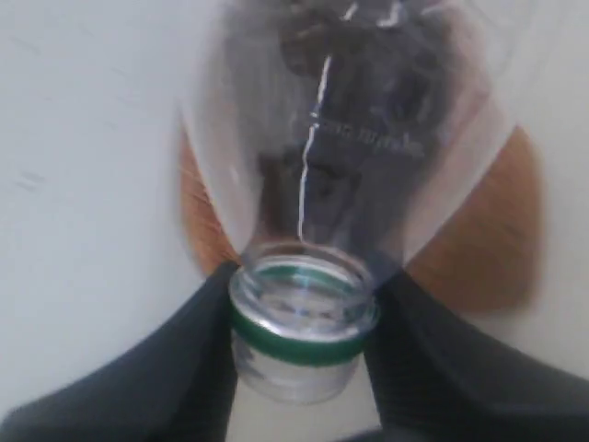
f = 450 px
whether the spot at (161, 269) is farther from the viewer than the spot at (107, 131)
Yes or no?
yes
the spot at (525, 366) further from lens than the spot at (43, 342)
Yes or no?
no
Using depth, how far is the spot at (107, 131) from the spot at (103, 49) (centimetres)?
roughly 6.5 cm
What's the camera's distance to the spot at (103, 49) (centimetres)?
roughly 35.0 cm
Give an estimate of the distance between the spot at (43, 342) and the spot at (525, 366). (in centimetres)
roughly 45.1 cm
